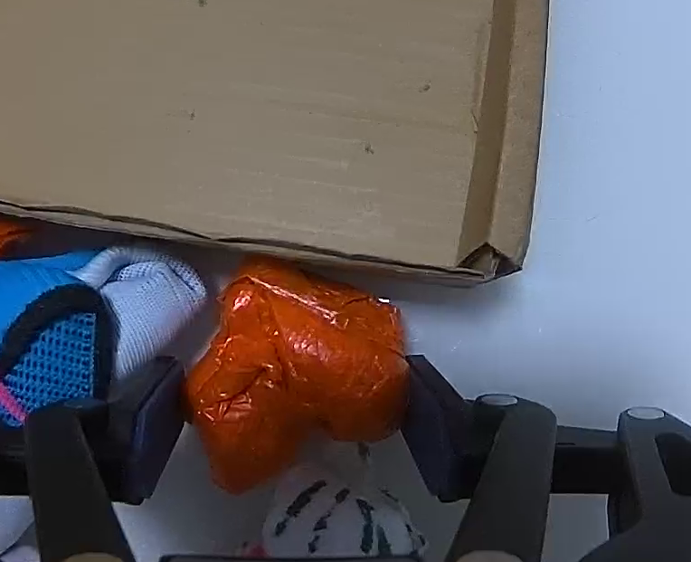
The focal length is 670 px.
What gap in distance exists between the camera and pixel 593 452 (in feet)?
0.29

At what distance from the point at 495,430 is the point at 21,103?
14.4 centimetres

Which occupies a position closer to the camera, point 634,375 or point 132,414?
point 132,414

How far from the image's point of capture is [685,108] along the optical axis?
15.2 cm

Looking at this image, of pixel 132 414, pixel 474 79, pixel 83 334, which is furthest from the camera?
pixel 474 79

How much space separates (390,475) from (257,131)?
8.5cm

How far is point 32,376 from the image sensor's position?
0.419 ft

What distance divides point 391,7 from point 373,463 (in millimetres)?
107

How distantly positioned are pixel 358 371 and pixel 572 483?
0.04 meters

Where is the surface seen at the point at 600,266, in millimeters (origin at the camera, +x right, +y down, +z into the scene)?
(59, -3, 150)

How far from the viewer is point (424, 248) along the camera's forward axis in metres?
0.15

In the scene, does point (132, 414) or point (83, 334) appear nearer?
point (132, 414)

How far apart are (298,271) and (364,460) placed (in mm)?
45

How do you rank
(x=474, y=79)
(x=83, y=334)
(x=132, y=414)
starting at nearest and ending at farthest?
(x=132, y=414), (x=83, y=334), (x=474, y=79)

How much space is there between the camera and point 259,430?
0.397 ft

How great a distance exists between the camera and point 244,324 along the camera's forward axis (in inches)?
4.86

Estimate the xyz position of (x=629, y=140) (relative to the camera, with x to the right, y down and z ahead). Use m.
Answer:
(0.069, -0.033, 0.152)

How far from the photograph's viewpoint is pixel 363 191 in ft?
0.50

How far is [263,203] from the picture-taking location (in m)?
0.15

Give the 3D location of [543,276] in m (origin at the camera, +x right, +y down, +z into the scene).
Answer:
(0.045, -0.001, 0.151)

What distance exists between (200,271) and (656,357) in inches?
4.27

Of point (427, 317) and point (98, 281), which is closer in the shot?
point (98, 281)

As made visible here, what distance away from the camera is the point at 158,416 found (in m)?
0.11
